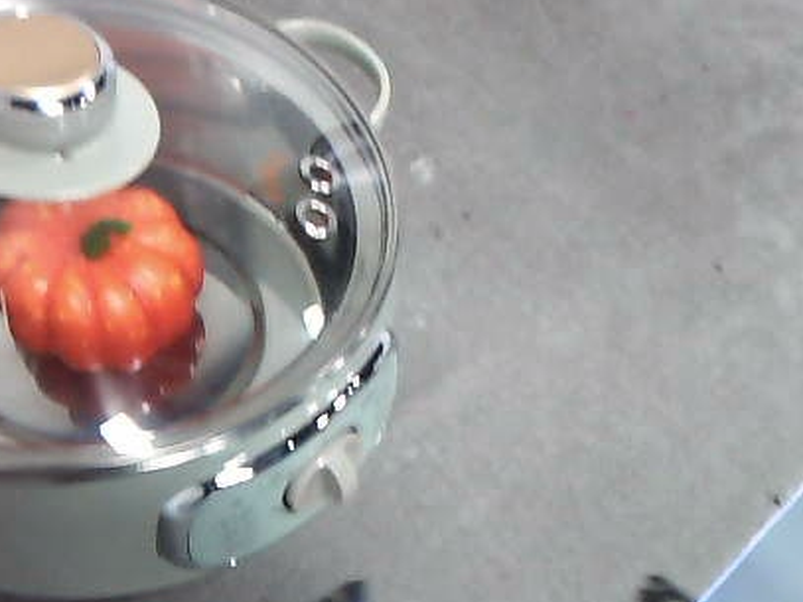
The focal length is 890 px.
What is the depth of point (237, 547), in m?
0.360
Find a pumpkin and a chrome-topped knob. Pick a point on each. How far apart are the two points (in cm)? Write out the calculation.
Pumpkin: at (97, 279), depth ≈ 35.9 cm
Chrome-topped knob: at (36, 75), depth ≈ 28.4 cm
Offset in the image plane ≈ 5.4 cm
Depth offset = 35.9 − 28.4 = 7.5 cm
Total distance = √(offset in the image plane² + depth offset²) = √(5.4² + 7.5²) = 9.2 cm
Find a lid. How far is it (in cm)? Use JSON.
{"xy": [127, 208], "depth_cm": 37.5}
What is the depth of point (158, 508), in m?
0.316
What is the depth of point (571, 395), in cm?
50.0
